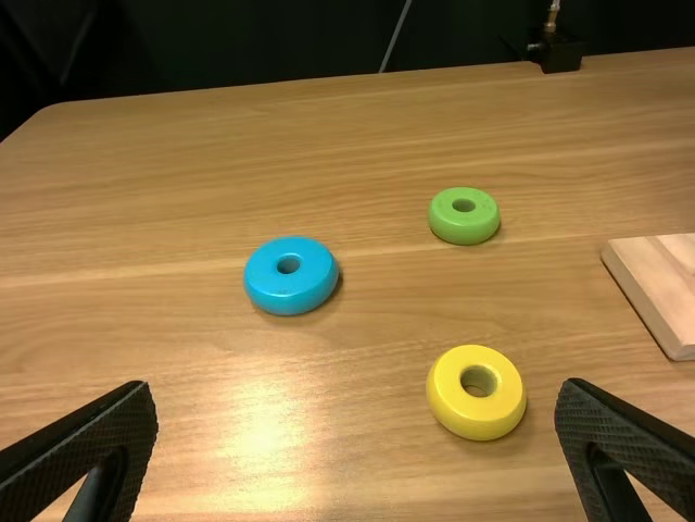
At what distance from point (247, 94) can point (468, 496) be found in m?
0.517

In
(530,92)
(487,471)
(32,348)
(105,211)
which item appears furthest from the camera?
(530,92)

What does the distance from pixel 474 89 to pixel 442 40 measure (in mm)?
135

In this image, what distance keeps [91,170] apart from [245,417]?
345 mm

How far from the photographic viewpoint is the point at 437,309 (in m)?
0.269

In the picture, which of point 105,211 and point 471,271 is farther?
point 105,211

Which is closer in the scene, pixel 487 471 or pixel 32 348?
pixel 487 471

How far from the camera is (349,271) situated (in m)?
0.300

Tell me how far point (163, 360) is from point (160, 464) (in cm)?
6.4

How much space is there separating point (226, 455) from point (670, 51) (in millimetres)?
700

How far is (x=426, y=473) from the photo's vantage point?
197 millimetres

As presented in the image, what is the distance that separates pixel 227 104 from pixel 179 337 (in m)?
0.360

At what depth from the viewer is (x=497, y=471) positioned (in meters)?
0.196

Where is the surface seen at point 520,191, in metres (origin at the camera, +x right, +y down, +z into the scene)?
(0.141, -0.056, 0.354)

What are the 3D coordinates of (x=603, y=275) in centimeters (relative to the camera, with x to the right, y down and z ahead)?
(16.7, 1.1, 27.9)

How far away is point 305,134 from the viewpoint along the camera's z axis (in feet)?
1.495

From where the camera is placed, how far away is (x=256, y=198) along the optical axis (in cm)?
37.4

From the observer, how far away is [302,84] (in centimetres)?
56.0

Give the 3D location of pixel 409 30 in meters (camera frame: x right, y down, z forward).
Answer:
(0.081, -0.315, 0.583)

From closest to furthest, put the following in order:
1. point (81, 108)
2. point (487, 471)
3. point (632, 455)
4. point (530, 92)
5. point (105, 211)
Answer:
point (632, 455), point (487, 471), point (105, 211), point (530, 92), point (81, 108)

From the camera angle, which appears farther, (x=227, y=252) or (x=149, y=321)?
(x=227, y=252)

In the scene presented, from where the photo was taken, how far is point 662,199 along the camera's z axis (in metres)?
0.333

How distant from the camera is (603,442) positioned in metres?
0.067
